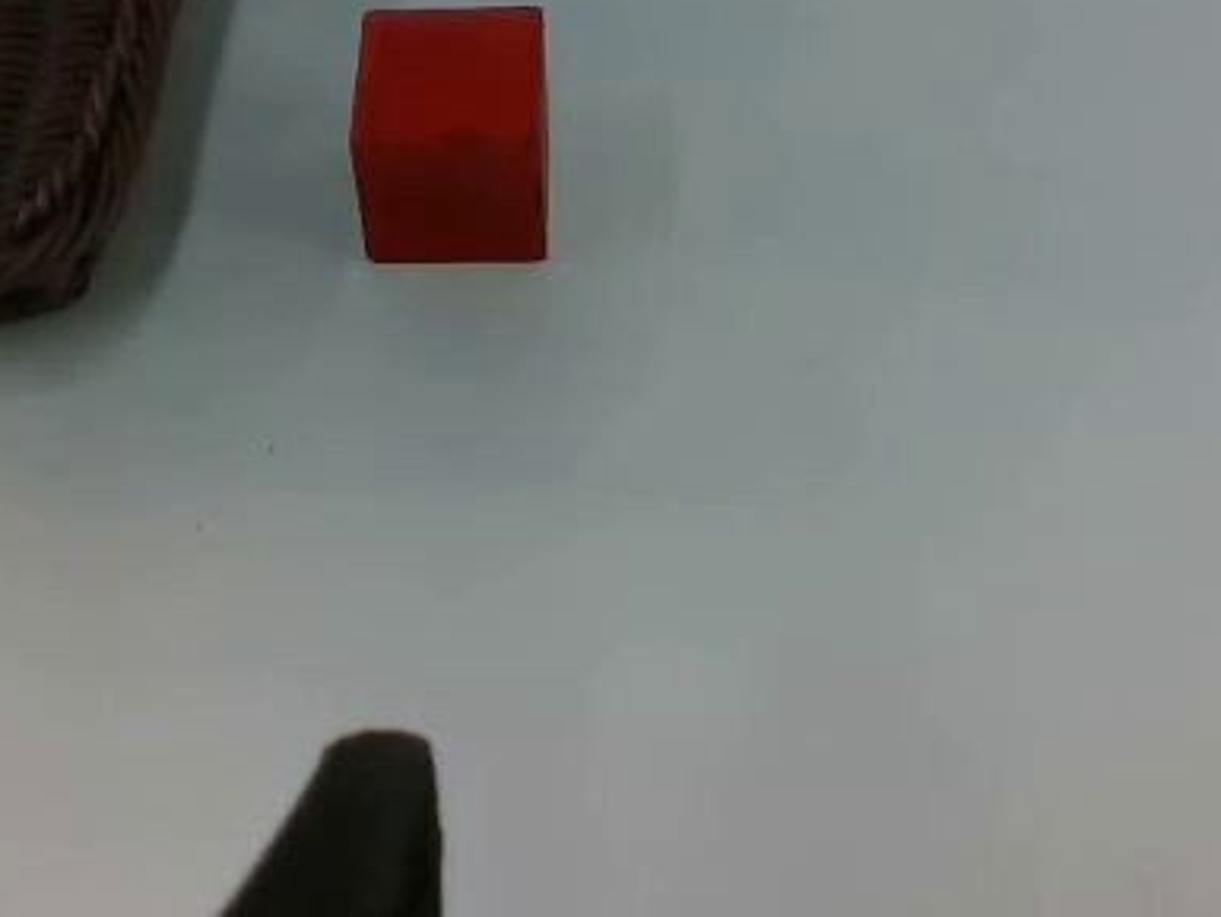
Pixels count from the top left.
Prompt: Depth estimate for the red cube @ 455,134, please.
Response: about 0.483 m

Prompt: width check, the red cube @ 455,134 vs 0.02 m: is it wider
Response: yes

